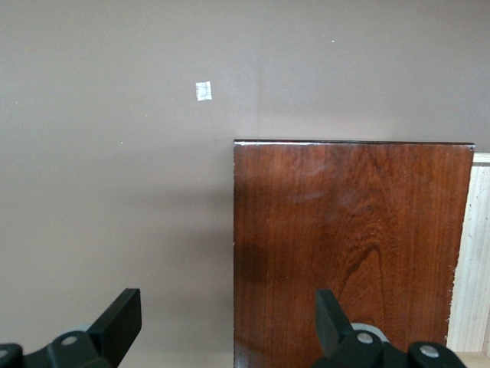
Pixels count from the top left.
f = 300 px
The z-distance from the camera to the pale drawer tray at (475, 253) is 0.43 m.
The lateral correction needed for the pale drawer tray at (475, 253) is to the right.
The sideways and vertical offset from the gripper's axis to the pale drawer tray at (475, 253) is 0.35 m right and 0.06 m down.
